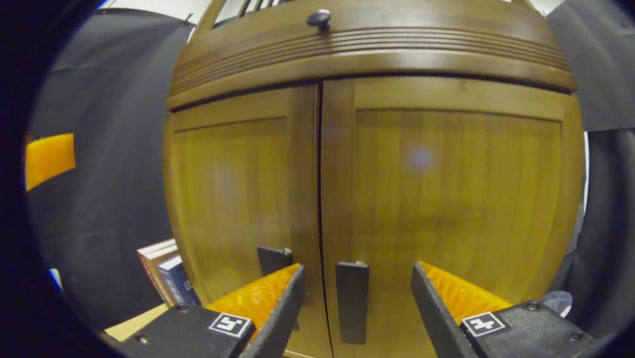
**What's the camera depth reading for point (369, 260)? No need to be exact.**
Roughly 18cm

**Range to point (252, 208)? No need to be exact.**
Roughly 22cm

**Next, the distance between point (428, 97) and point (252, 208). No need to be exact.**
Roughly 20cm

